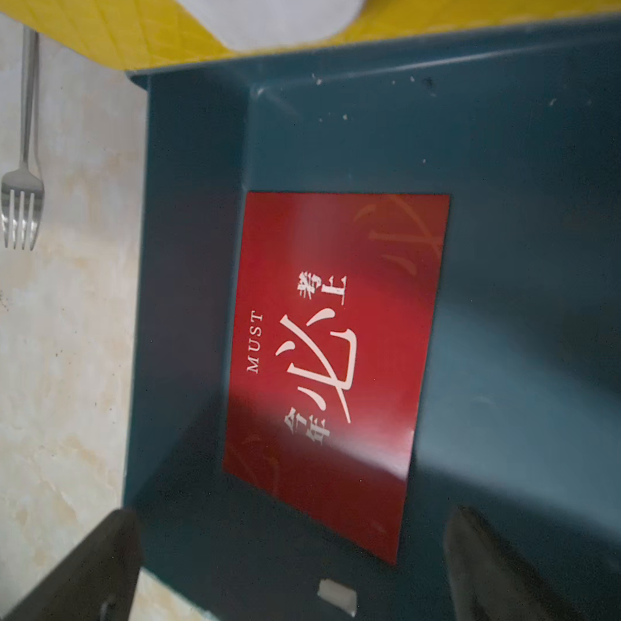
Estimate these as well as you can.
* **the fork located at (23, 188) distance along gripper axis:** 25 centimeters
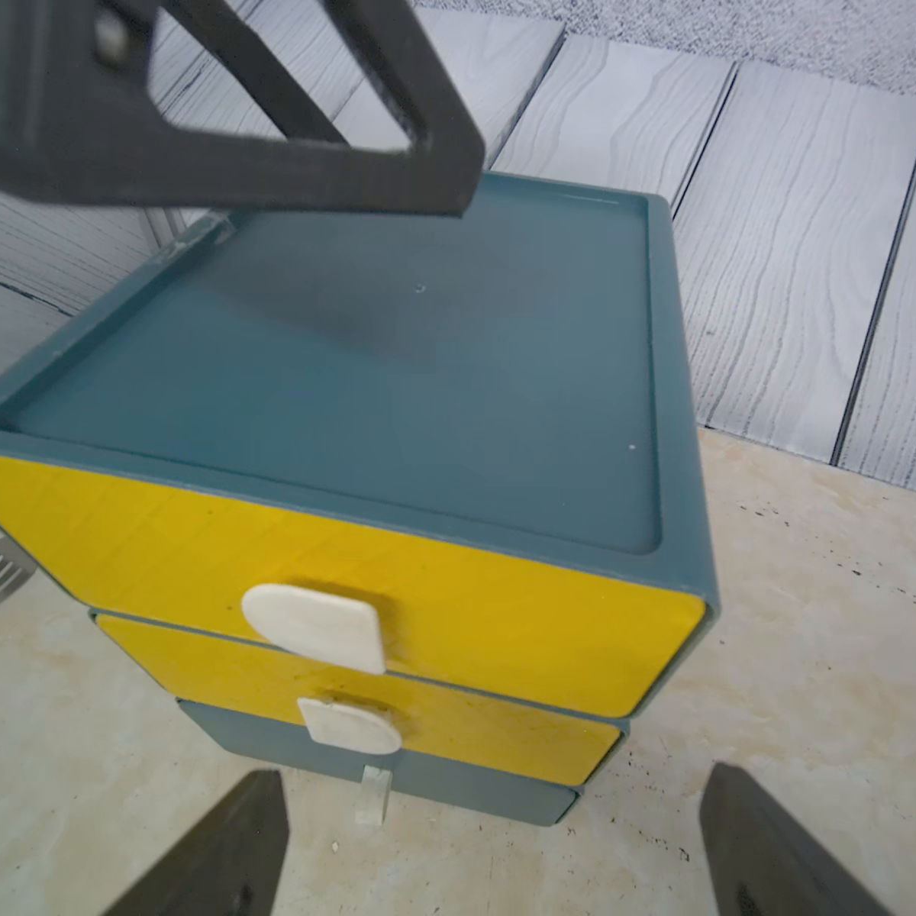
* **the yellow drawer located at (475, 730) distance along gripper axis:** 7 centimeters
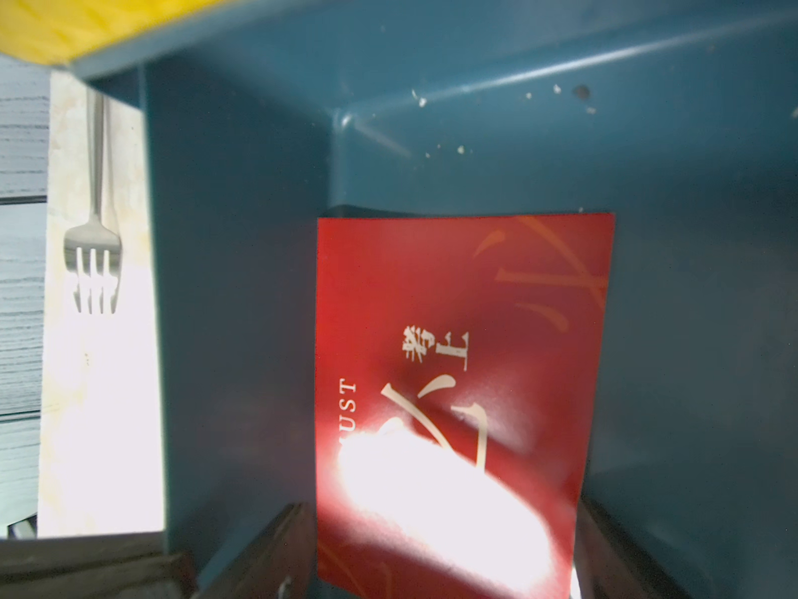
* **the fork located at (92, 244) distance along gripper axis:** 17 centimeters
